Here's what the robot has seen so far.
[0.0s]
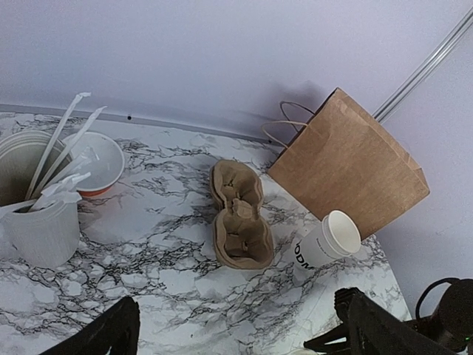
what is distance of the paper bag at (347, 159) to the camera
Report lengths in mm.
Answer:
506 millimetres.
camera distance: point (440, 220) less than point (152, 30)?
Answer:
No.
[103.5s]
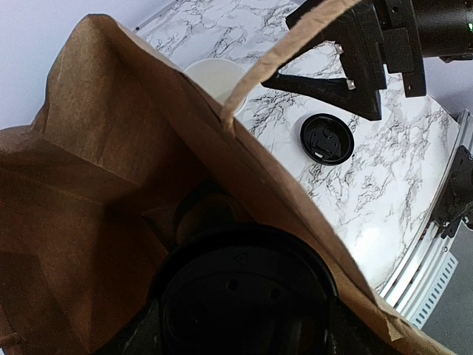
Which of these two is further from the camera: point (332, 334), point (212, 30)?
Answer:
Point (212, 30).
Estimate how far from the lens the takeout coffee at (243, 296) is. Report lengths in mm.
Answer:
90 millimetres.
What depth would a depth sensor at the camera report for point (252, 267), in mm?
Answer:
93 millimetres.
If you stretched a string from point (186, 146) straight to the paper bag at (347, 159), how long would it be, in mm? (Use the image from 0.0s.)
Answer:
353 millimetres.
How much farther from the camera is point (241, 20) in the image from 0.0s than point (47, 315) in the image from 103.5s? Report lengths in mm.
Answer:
331 millimetres.
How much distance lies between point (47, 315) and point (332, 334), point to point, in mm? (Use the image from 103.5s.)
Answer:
128 millimetres.
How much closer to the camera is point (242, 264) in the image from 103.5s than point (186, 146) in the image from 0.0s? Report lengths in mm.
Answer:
443 millimetres.
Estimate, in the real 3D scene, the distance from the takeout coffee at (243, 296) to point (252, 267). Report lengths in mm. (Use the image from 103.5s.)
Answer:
12 millimetres.
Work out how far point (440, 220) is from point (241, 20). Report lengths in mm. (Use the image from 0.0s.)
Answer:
777 millimetres.
